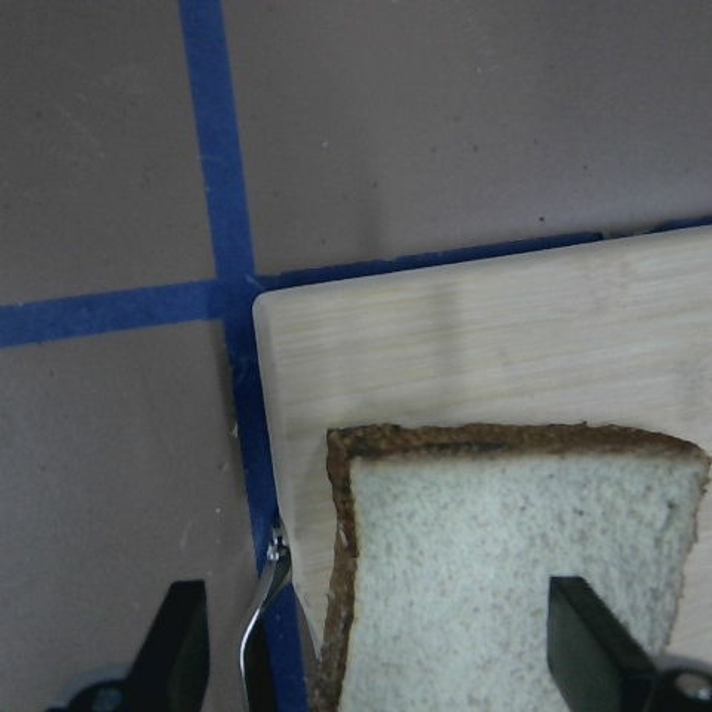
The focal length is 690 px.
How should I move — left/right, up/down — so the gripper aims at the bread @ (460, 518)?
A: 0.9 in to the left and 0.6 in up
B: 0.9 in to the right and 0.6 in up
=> B
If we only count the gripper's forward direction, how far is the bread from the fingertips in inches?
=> 0.7 in.
